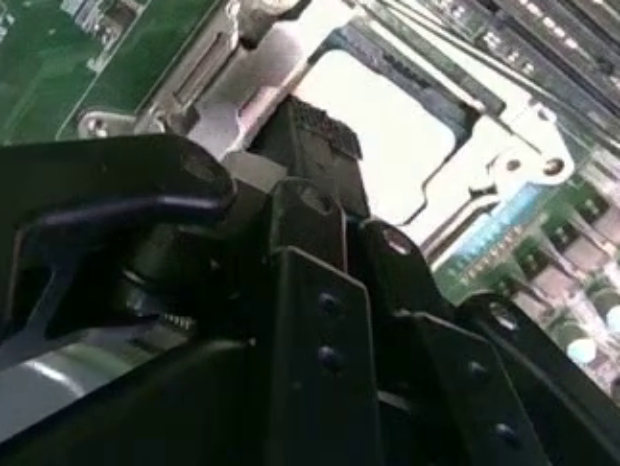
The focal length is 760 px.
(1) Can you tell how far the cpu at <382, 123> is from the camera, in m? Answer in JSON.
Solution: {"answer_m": 0.173}
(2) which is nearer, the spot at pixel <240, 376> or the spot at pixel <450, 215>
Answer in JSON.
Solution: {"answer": "spot at pixel <240, 376>"}
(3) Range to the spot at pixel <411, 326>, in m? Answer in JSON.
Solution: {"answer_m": 0.103}
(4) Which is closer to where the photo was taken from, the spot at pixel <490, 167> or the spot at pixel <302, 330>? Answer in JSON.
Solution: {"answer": "spot at pixel <302, 330>"}
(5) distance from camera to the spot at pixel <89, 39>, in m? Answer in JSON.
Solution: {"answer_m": 0.162}
